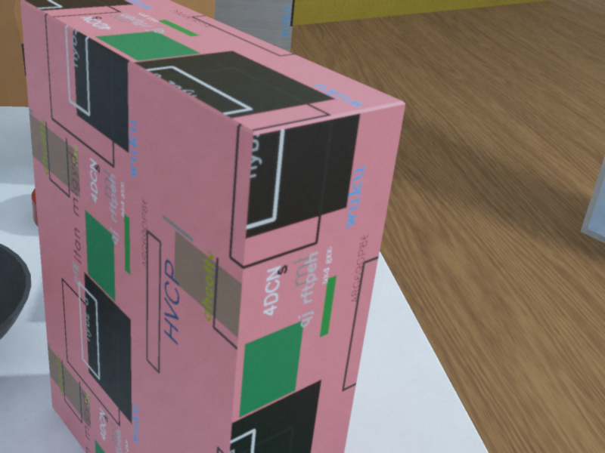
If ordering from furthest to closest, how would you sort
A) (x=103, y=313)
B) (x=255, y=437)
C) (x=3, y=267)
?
(x=3, y=267)
(x=103, y=313)
(x=255, y=437)

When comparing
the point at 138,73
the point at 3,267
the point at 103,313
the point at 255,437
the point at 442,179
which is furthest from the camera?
the point at 442,179

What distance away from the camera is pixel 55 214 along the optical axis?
1.075 feet

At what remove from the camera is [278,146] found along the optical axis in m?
0.206

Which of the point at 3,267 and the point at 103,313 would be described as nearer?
the point at 103,313

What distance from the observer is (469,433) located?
0.418 m

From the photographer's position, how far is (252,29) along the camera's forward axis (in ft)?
2.304

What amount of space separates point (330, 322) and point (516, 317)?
1.454 m

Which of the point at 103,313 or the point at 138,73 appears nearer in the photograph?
the point at 138,73

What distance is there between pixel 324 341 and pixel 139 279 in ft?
0.240

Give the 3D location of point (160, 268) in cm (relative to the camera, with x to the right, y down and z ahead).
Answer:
(-5.0, 1.5, 26.1)

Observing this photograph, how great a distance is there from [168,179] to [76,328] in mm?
133

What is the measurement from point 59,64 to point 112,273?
0.084 meters

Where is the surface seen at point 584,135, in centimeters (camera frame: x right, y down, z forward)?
(103.9, -33.5, 273.1)

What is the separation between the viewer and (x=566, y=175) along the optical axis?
2.375m

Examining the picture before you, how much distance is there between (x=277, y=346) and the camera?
0.806 feet

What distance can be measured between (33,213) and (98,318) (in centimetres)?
28.4

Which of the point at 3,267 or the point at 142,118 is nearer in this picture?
the point at 142,118

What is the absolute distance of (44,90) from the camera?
0.994 feet

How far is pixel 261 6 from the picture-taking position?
693 mm

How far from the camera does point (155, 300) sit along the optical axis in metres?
0.270

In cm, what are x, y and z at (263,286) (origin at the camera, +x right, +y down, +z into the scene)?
(-1.2, 1.8, 22.8)

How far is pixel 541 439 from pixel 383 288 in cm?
89.9
